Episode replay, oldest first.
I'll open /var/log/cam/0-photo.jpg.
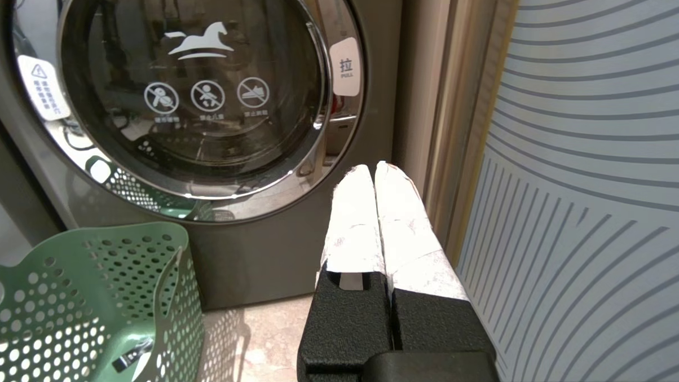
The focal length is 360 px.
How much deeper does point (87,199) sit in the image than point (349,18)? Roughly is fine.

11 cm.

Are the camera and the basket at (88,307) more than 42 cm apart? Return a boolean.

True

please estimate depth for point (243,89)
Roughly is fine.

62 cm.

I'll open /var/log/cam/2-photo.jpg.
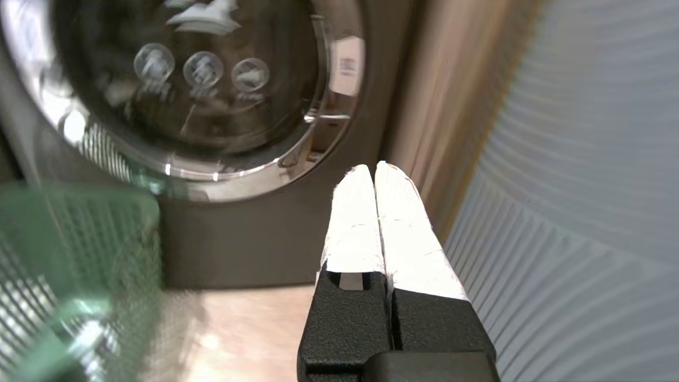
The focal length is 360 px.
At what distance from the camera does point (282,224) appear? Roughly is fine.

81 cm.

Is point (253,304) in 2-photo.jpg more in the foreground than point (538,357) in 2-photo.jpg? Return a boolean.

False

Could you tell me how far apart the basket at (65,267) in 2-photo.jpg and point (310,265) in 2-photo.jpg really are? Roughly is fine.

53 cm.

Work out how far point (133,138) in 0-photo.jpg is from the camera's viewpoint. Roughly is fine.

63 cm.

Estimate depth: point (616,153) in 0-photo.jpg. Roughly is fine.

22 cm.

